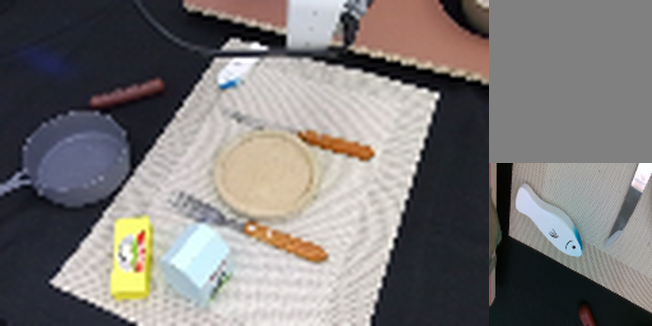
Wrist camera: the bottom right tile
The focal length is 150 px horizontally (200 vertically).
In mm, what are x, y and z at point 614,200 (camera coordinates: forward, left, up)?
(202, -57, 44)

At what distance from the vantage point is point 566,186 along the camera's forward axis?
8.31 inches

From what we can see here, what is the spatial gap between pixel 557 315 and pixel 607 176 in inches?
8.60

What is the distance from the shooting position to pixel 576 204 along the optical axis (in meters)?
0.217

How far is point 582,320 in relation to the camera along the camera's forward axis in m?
0.292

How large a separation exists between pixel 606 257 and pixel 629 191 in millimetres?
83

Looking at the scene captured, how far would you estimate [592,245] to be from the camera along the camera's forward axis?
23.8 centimetres

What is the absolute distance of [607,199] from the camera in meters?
0.202

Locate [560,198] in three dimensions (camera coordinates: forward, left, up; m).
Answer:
(0.218, 0.013, 0.051)

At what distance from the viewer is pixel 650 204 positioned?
0.201m

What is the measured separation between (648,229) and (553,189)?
13.9cm

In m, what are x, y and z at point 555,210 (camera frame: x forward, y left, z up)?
(0.221, 0.021, 0.038)

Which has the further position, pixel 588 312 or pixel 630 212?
pixel 588 312

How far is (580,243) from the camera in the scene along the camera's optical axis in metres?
0.231

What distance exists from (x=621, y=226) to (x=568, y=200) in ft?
0.257

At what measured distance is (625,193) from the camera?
0.197 m

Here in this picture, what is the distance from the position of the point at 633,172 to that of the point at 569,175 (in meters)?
0.078

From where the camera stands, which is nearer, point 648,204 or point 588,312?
point 648,204

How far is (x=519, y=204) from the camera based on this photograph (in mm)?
230
